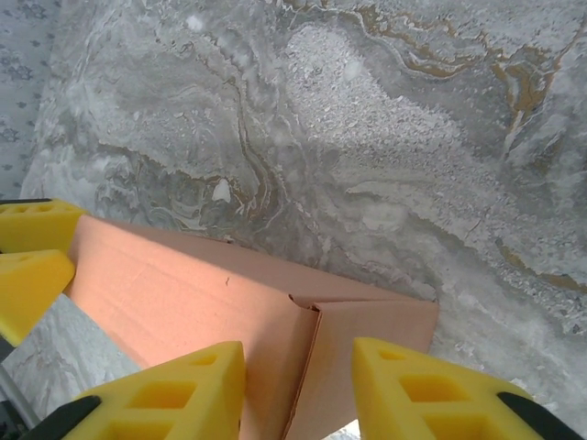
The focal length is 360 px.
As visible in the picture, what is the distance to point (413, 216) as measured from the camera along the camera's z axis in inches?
7.04

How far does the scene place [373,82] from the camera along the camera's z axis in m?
0.204

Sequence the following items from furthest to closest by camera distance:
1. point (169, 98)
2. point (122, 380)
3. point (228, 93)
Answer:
point (169, 98) → point (228, 93) → point (122, 380)

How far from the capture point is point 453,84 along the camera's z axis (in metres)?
0.176

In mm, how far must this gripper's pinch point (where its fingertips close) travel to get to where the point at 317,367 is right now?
6

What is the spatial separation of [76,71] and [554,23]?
0.582m

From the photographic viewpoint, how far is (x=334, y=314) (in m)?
0.094

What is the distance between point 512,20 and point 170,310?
0.632 feet

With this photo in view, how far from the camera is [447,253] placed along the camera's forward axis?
166mm

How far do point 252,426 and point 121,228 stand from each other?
10.5 cm

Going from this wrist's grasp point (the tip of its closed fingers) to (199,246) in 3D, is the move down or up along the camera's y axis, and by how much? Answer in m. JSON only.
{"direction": "up", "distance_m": 0.024}

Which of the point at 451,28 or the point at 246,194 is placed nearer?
the point at 451,28

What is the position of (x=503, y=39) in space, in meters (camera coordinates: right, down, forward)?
(0.097, -0.084, 0.164)

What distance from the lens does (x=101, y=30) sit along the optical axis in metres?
0.481

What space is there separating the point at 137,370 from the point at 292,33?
301 millimetres

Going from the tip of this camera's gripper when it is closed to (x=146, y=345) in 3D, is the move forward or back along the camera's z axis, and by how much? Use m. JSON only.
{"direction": "forward", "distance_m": 0.032}

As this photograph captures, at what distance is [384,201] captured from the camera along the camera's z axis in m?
0.190

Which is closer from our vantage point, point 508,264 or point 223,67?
point 508,264

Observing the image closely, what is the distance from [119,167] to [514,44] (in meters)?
0.368

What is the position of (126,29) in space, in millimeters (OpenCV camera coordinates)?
(-205, -232, 432)

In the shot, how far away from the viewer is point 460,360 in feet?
0.511

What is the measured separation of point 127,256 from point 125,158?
27.6 centimetres

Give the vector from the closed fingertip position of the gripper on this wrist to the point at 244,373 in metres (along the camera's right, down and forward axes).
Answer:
(-0.014, 0.004, -0.002)

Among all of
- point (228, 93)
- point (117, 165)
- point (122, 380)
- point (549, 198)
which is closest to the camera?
point (122, 380)

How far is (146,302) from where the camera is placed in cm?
13.0

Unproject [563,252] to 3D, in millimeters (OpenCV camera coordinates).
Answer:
(106, 13, 139)

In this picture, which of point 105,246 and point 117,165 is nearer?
point 105,246
